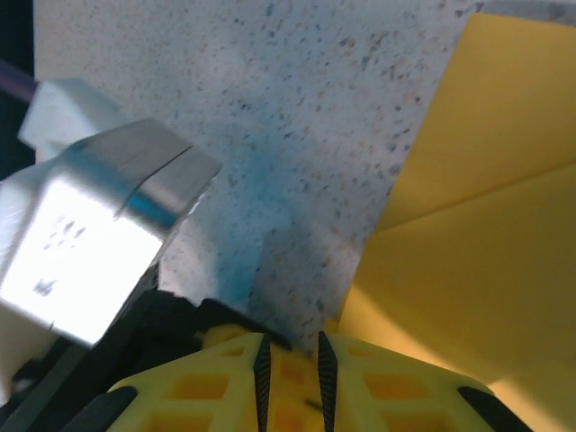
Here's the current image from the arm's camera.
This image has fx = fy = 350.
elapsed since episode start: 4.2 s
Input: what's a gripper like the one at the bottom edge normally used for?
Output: grasping and picking up objects
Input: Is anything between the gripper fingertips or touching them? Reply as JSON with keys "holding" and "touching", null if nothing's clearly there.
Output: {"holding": null, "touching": null}
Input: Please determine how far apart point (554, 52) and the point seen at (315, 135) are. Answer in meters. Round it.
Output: It comes to 0.07m.
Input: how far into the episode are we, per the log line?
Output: 4.2 s
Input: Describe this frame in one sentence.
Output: A yellow and black gripper is over a pale speckled surface, with flat yellow paper-like material on the right and a blurry silver-white boxy object on the left.
